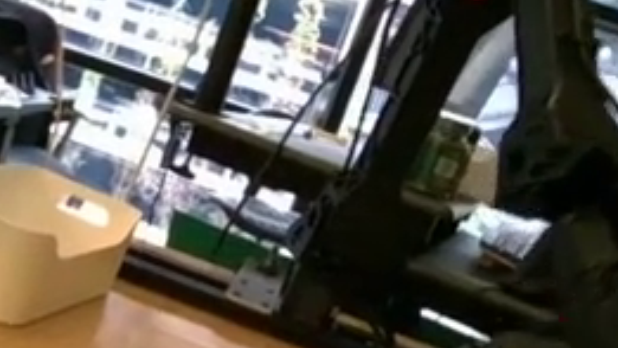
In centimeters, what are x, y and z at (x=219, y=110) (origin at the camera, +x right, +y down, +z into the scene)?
(-14.5, -9.9, 122.3)

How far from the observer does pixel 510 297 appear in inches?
43.08

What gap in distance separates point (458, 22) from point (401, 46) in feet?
0.260

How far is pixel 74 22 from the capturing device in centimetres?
315.3

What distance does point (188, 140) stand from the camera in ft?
3.984

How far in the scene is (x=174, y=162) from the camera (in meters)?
1.250

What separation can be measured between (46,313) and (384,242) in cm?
33.5

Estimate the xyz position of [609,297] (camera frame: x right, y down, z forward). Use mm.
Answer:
(147, 63, 408)

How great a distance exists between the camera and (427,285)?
1.067 meters

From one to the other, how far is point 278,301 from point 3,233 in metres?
0.339

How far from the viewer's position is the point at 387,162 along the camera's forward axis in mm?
739

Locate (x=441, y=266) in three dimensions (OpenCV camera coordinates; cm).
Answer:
(18.2, 13.3, 113.0)

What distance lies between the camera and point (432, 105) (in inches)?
28.49

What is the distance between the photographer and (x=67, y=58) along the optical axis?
3177 mm

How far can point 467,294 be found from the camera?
106.1cm
